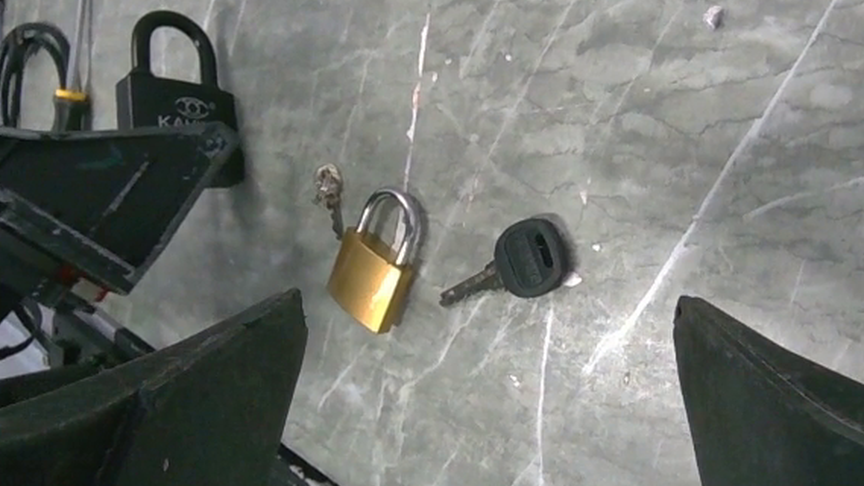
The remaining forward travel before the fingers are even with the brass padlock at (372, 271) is 3.1 in.
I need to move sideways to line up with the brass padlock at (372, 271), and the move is 2.0 in to the left.
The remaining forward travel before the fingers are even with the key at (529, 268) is 2.2 in.
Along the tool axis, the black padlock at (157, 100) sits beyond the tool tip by 6.4 in.
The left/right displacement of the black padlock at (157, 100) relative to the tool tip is 6.4 in to the left.
